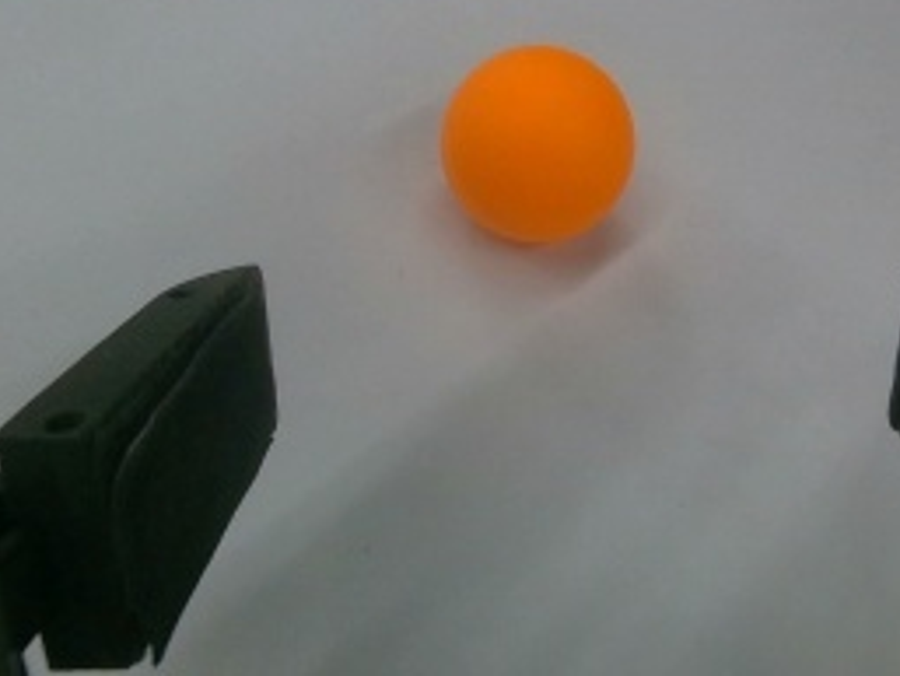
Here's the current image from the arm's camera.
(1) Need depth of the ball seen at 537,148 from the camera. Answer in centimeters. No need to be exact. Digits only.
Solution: 14
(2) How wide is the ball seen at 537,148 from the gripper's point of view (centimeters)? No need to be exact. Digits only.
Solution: 4
